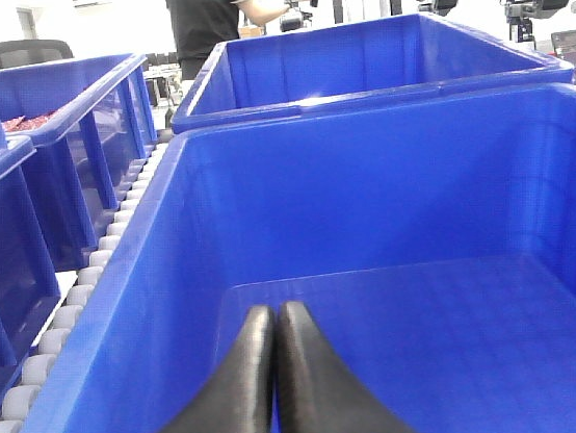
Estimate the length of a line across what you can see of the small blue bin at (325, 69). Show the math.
True span ≈ 34.4 cm
Edges: (192, 87), (513, 45)
Apparent span = sqrt((513 - 192)^2 + (87 - 45)^2) = 324 px
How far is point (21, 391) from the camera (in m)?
0.407
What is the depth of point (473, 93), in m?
0.431
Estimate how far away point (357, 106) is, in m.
0.441
